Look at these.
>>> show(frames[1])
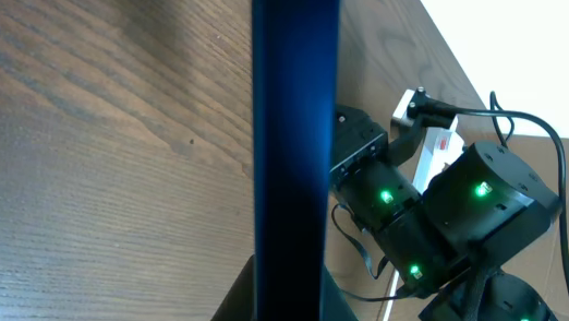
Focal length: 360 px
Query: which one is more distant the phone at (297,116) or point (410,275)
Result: Point (410,275).
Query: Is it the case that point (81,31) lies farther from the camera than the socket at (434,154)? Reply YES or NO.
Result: NO.
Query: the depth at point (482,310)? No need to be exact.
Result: 246mm.
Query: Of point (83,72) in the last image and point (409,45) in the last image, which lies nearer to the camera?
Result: Point (83,72) in the last image.
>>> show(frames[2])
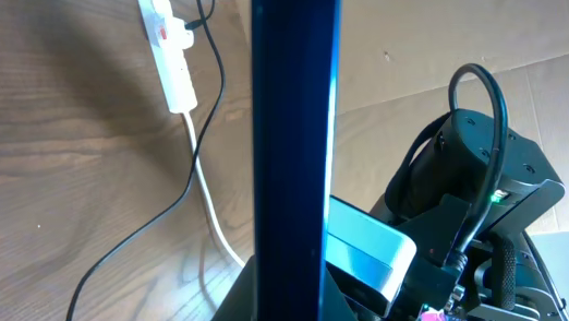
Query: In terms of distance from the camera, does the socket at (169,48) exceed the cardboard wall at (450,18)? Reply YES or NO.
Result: NO.
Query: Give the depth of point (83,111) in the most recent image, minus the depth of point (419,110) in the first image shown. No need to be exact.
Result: 105mm.
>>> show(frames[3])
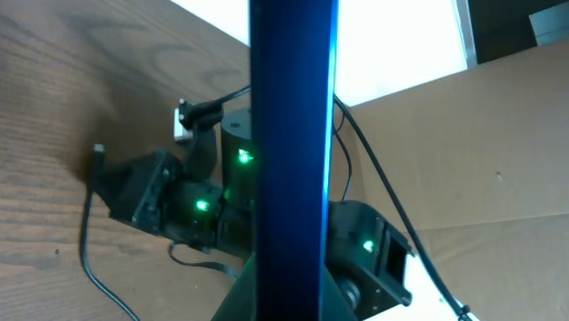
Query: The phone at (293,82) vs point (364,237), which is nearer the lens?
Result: The phone at (293,82).
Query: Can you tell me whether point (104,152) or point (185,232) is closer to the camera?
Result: Point (185,232).
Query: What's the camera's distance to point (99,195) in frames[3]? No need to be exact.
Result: 325mm.
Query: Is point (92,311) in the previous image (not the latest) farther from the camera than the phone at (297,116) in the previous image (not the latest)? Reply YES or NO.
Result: YES.
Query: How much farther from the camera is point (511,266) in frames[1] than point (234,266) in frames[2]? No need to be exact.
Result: 203mm.
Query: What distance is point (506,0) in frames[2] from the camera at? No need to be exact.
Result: 775mm.
